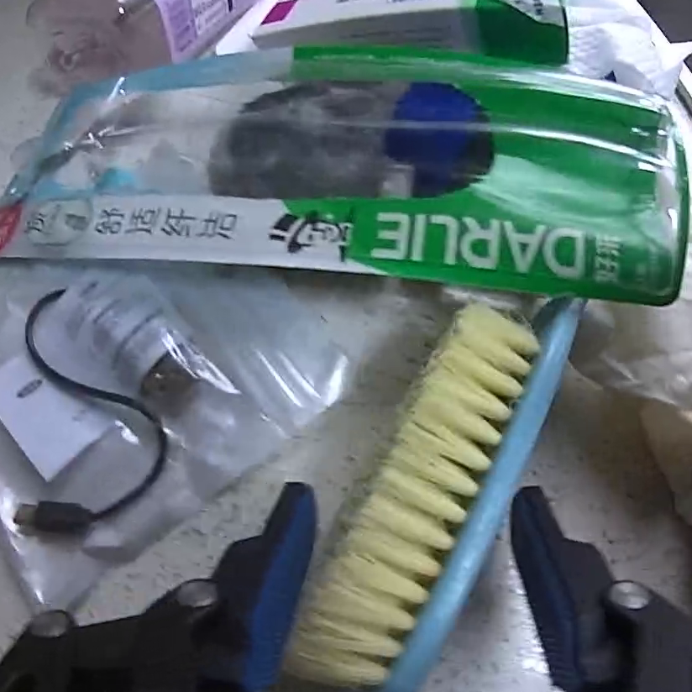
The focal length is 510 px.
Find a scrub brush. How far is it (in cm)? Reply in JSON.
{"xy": [390, 592], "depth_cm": 9.5}
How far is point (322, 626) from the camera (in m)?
0.091
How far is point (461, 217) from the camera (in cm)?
12.7
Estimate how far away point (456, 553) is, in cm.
10.2
